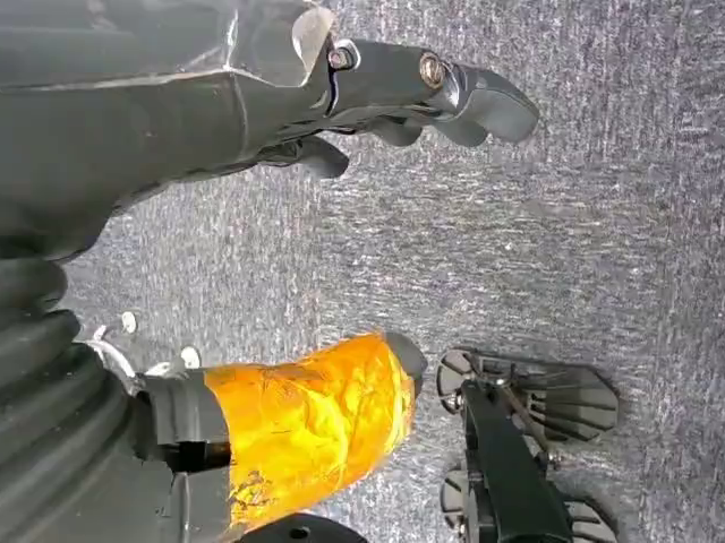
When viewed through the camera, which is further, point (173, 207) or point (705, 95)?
point (173, 207)

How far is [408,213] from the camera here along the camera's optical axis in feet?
1.907

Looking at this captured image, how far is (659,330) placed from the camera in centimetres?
44.7

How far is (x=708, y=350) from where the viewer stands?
42.7 cm

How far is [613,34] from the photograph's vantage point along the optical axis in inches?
17.37

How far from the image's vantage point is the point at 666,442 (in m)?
0.455

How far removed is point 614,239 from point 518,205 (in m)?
0.102

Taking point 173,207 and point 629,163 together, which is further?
point 173,207

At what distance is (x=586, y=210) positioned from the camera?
0.472m

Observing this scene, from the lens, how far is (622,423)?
1.553 ft

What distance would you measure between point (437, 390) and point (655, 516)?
0.256 metres

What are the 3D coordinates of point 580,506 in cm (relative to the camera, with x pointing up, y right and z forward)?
(-25.2, 23.3, 50.4)

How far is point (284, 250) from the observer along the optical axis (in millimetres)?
690

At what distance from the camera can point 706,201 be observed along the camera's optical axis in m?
0.415

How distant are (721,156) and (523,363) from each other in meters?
0.269

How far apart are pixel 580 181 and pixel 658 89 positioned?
10.4cm

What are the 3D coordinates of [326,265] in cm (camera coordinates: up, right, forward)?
(0.8, -4.5, 65.6)

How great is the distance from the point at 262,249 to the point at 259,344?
0.467ft

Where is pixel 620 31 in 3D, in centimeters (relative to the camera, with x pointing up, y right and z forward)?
(22.4, 24.0, 43.8)

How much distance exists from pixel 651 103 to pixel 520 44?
5.60 inches

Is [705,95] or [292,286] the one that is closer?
[705,95]
